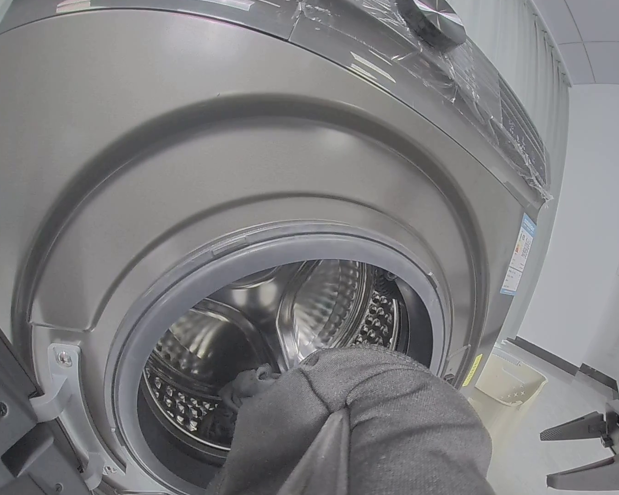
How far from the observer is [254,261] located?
134 mm

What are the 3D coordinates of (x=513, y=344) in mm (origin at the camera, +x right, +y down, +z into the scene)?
(1974, 894, 1654)

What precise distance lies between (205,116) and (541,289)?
259.4cm

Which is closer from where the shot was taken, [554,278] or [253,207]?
[253,207]

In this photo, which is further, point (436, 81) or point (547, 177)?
point (547, 177)

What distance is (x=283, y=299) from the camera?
44.7 cm

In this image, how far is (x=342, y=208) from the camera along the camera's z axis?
0.504 ft

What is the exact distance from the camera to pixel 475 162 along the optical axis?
17.3 cm

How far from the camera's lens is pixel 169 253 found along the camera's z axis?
0.399 feet

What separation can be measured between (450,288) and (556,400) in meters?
1.697

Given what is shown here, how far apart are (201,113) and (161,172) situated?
0.034 meters

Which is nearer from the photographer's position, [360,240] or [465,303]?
[360,240]

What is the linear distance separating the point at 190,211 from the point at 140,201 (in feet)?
0.085

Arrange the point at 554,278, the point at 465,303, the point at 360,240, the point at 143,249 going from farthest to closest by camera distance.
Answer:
the point at 554,278, the point at 465,303, the point at 360,240, the point at 143,249

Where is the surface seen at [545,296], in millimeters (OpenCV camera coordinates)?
(2116, 367, 1473)

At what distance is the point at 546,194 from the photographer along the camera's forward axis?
0.742 feet

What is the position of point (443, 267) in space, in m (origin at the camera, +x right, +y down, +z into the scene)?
(0.124, 0.016, 0.199)

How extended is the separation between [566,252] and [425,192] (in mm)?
2412

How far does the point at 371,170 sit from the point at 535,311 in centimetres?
253.5

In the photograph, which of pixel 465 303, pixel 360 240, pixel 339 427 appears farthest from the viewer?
pixel 465 303

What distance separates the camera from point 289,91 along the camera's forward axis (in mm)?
119

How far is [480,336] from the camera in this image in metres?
0.245

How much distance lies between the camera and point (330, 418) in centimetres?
6.3
